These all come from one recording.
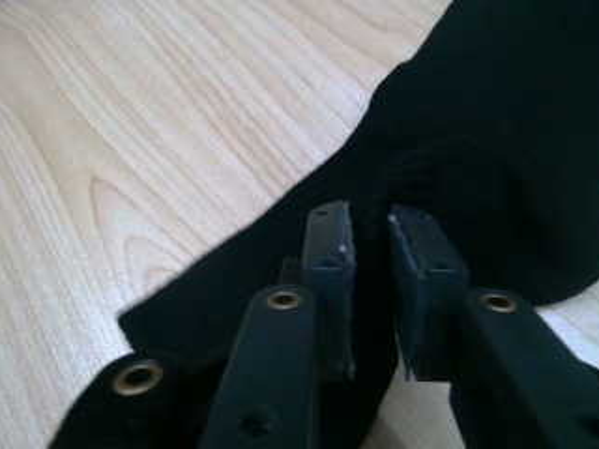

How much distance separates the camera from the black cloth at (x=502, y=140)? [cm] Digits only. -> 12.3
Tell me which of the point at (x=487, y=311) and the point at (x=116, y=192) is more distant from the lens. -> point at (x=116, y=192)
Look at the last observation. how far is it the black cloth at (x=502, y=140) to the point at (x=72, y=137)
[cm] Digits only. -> 15.8
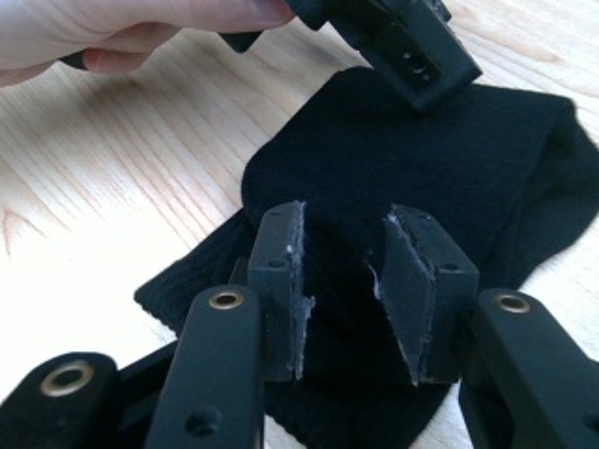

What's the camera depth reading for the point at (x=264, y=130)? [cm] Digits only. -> 17.4
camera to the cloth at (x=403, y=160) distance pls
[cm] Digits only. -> 15.0
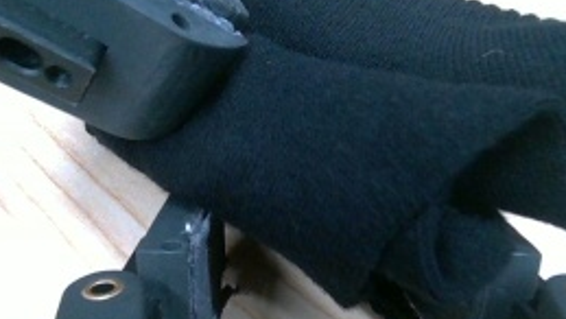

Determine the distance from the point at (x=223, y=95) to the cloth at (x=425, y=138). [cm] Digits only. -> 3.2
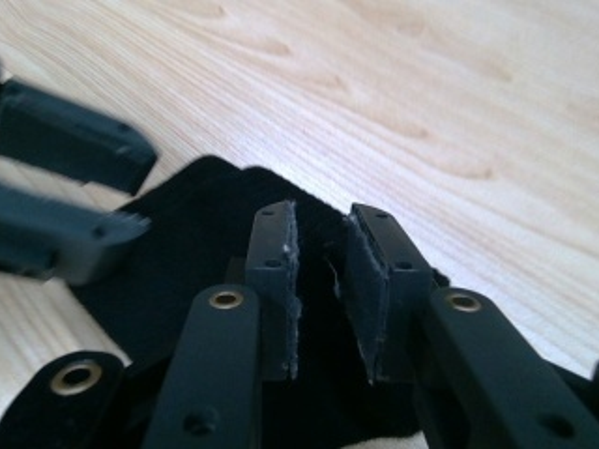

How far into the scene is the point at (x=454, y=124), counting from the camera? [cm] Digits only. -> 19.1
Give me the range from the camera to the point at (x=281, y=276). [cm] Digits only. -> 7.2
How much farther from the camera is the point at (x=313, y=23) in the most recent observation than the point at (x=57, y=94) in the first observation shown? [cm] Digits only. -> 4.6
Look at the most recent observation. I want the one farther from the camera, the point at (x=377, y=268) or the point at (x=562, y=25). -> point at (x=562, y=25)
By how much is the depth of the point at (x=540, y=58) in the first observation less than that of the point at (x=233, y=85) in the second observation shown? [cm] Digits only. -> 4.5
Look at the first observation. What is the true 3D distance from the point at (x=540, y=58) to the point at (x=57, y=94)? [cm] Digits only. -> 19.4
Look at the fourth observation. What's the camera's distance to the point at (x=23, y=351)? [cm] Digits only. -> 14.1
